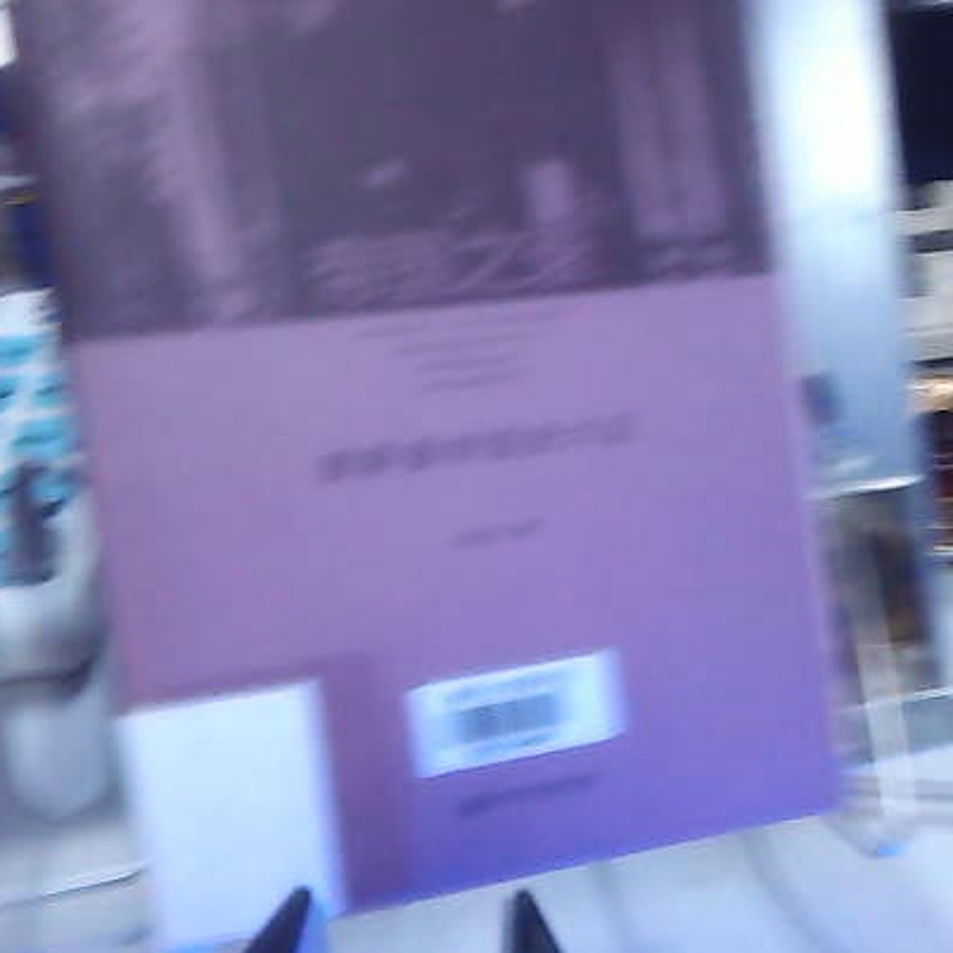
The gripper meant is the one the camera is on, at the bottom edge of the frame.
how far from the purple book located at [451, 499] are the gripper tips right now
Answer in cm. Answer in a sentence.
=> I estimate 11.7 cm.
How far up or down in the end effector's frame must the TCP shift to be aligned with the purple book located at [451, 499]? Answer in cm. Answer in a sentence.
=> Move 2.5 cm down.
